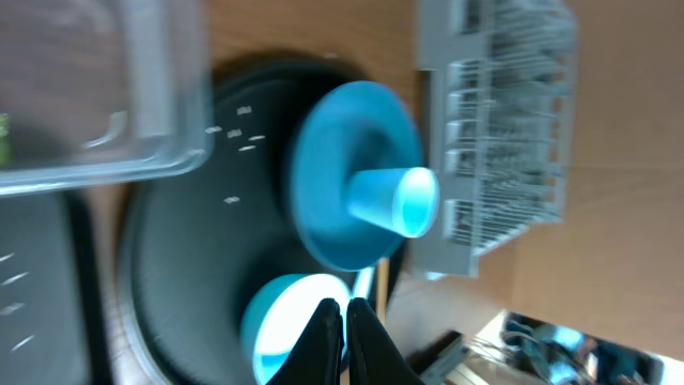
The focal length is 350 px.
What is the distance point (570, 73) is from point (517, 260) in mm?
484

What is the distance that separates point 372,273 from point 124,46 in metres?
0.361

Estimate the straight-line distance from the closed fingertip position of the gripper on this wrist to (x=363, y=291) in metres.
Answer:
0.376

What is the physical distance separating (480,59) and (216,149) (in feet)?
1.139

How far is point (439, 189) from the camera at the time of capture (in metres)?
0.501

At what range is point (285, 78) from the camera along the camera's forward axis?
344 millimetres

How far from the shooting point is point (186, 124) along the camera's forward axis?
19.5 cm

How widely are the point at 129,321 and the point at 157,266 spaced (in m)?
0.043

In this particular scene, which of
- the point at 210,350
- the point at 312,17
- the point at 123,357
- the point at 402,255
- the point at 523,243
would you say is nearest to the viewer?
the point at 123,357

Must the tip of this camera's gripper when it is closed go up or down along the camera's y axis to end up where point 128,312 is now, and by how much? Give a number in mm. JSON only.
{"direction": "down", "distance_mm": 56}

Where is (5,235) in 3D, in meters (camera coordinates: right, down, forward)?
(-0.206, 0.026, 0.208)

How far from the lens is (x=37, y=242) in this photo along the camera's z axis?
8.64 inches

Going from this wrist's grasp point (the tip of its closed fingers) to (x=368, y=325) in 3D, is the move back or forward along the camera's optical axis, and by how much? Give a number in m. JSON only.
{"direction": "back", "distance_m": 0.021}

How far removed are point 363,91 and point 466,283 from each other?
1.681 ft

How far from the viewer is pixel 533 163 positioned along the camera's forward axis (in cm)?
84.2

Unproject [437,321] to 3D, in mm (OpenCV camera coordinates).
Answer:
(172, 238, 642)

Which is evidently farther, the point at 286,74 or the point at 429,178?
the point at 429,178

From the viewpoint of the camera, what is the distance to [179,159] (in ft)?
0.619

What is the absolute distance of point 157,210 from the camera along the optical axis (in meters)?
0.270

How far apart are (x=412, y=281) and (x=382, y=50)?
35.1 cm

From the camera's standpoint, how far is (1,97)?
0.202 meters

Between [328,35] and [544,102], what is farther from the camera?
[544,102]

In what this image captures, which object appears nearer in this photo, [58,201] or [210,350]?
[58,201]

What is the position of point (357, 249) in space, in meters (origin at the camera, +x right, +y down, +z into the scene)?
(0.015, 0.066, 0.407)

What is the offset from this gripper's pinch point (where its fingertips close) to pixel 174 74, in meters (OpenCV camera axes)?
(-0.096, -0.102, 0.101)

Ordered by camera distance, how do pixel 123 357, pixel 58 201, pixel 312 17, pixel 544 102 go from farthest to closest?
pixel 544 102, pixel 312 17, pixel 123 357, pixel 58 201

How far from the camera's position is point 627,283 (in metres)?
0.777
